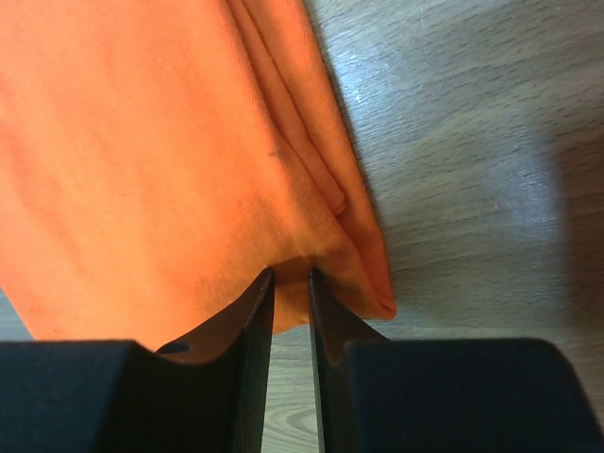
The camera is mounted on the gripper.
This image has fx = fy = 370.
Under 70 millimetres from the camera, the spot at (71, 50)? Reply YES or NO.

NO

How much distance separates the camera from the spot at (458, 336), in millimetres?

139

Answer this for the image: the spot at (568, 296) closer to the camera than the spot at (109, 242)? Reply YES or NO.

YES

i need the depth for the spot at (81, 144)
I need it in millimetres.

156

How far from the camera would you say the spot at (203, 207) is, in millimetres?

142

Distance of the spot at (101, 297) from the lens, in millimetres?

199

